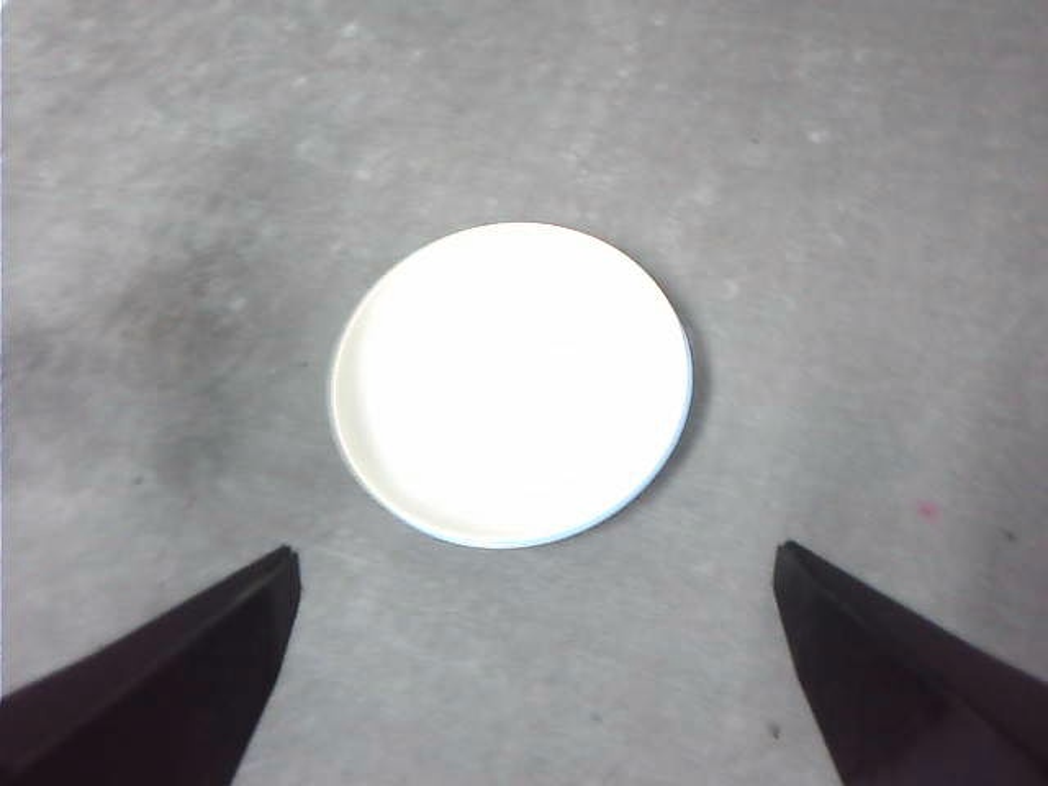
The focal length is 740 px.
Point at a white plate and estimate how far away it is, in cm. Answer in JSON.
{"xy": [511, 369], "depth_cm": 44.8}
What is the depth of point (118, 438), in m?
0.477
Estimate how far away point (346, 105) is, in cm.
60.1
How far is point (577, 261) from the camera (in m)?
0.464
